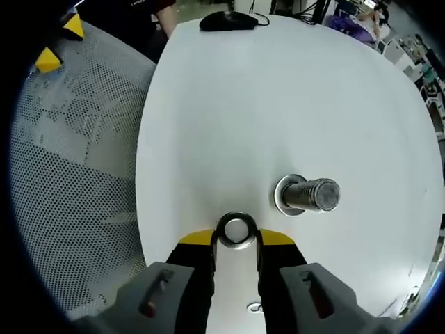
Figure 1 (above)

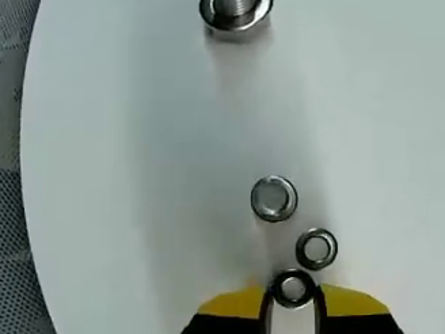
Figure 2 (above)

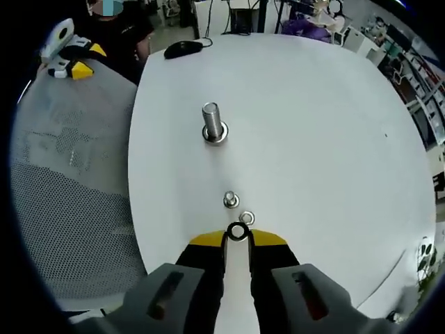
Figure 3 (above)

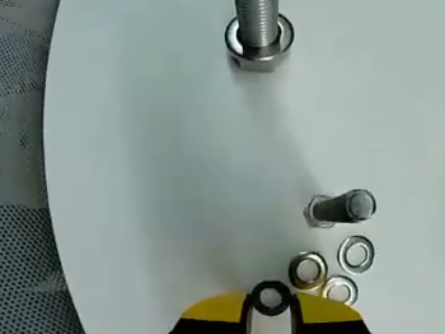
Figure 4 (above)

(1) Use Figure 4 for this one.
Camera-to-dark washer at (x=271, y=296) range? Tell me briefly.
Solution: Estimated at 12.1 cm.
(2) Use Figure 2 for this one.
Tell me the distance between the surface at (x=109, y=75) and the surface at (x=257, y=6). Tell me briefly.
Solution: Somewhere around 9.1 cm.
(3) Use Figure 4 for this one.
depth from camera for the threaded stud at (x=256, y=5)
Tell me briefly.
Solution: Maybe 10.1 cm.
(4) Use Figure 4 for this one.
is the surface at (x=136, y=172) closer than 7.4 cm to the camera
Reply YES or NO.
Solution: NO
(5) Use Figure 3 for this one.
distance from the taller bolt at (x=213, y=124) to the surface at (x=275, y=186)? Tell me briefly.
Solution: I'd say 11.5 cm.
